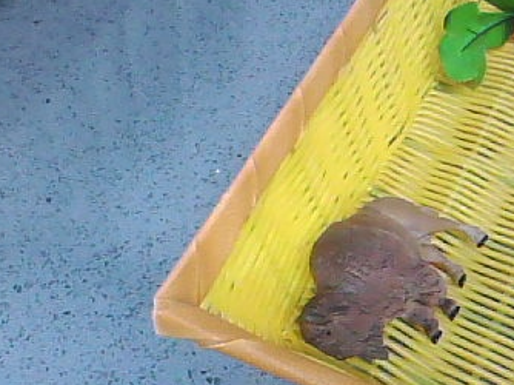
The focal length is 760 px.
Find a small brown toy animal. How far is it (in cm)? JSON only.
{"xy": [376, 262], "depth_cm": 29.0}
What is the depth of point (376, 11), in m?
0.334
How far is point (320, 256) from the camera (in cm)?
29.7
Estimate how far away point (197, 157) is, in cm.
38.4
